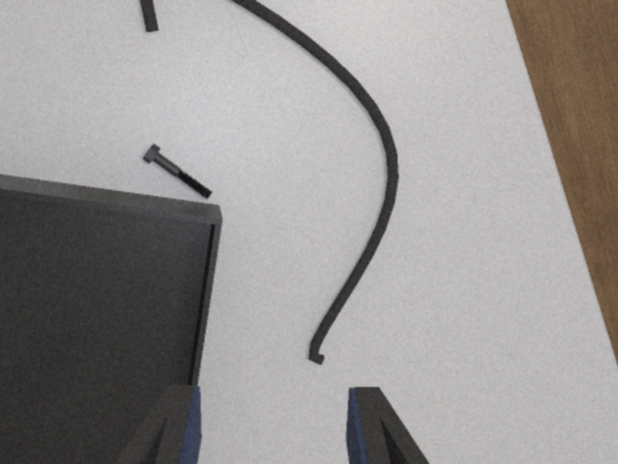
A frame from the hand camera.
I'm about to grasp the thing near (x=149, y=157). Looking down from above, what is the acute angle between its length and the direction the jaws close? 37 degrees.
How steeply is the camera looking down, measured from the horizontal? 74 degrees.
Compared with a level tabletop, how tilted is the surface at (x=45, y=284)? 0 degrees.
